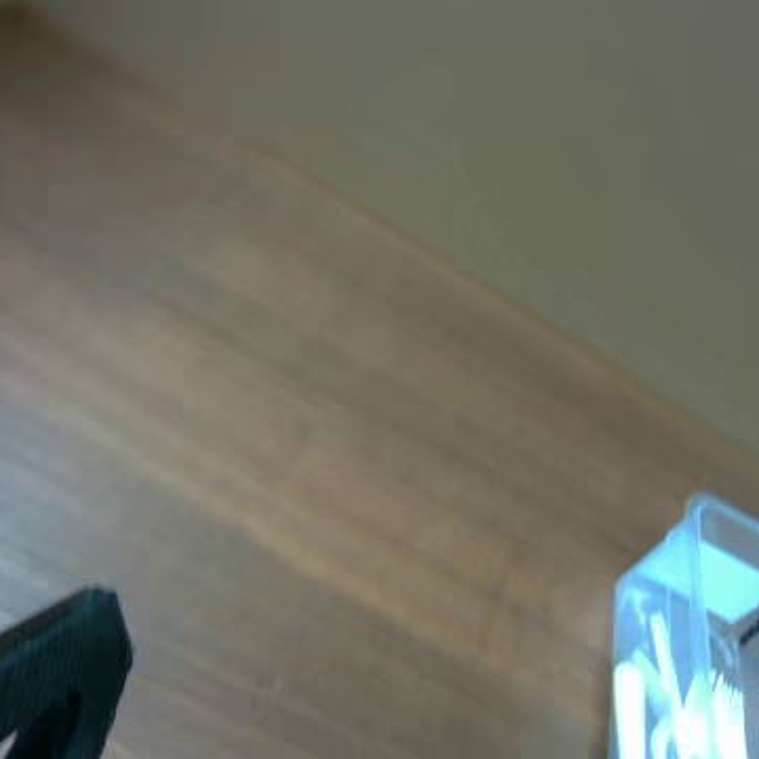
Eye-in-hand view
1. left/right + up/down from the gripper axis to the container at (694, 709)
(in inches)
5.0 inches to the right and 9.4 inches down
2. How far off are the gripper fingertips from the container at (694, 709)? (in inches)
approx. 12.7 inches
